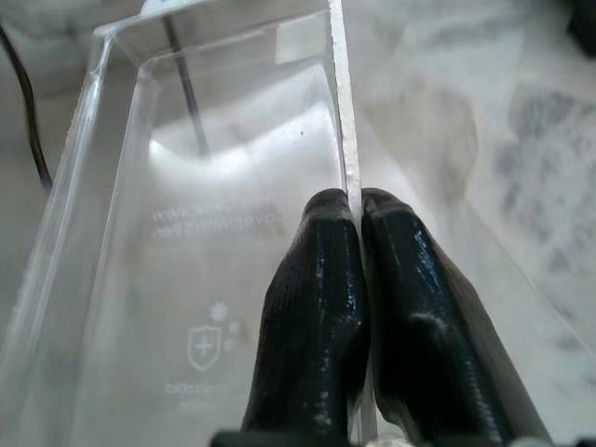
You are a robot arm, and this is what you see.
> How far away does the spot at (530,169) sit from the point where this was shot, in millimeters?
approx. 884 mm
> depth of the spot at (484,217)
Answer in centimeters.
approx. 83.9 cm
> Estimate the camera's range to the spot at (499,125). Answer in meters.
approx. 0.941 m
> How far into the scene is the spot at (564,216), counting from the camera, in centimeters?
approx. 82.9 cm
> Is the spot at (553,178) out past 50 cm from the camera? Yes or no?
yes
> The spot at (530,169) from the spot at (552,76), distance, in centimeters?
approx. 30.4 cm
